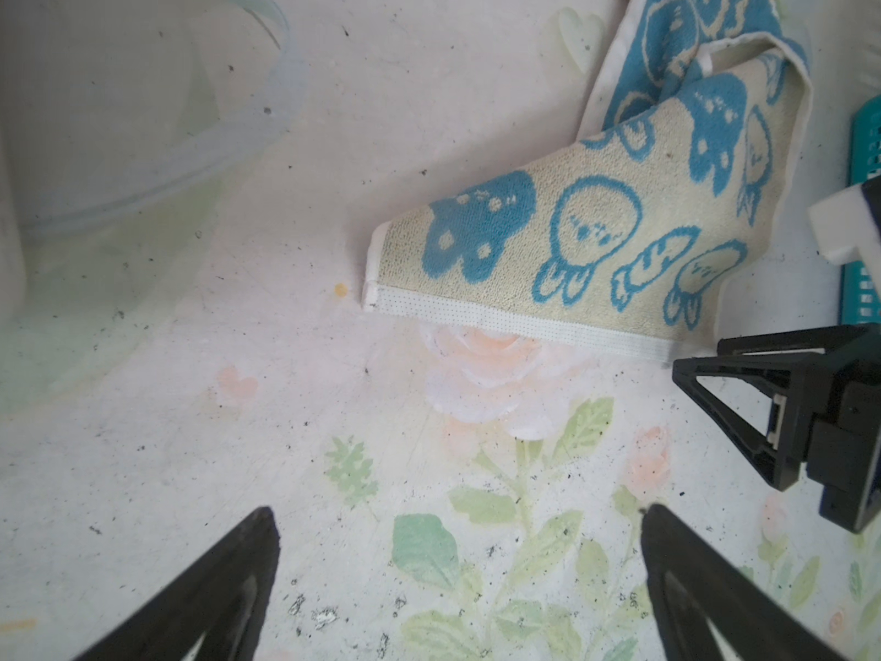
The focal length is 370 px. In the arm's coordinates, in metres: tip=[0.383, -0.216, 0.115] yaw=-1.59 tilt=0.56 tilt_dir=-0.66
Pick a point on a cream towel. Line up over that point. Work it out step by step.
Cream towel: pixel (605, 229)
Where the gripper would land: (387, 421)
Error right in the image ≈ 0.111 m
Error up in the image ≈ 0.093 m
Image right, in the arm's axes = (cos(yaw), sin(yaw)) = (cos(-1.59), sin(-1.59)) = (-0.019, -1.000)
Image up, in the arm's axes = (-sin(yaw), cos(yaw)) = (1.000, -0.019)
Move = error right × image right + error up × image up = 0.111 × (-0.019, -1.000) + 0.093 × (1.000, -0.019) = (0.091, -0.113) m
Goal = tip + move = (0.383, -0.216) + (0.091, -0.113) = (0.474, -0.329) m
Length of the move = √(0.091² + (-0.113)²) = 0.145 m
Already lined up (within 0.02 m)? 0.145 ≥ 0.02, so no
